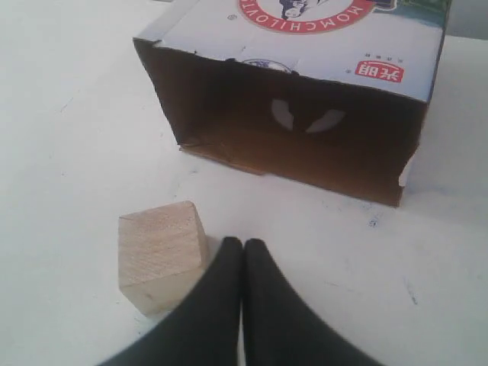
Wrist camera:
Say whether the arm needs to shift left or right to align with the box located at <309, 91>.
right

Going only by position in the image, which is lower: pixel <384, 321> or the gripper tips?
pixel <384, 321>

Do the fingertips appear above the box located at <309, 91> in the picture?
no

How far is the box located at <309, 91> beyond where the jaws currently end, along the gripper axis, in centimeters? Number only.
35.1

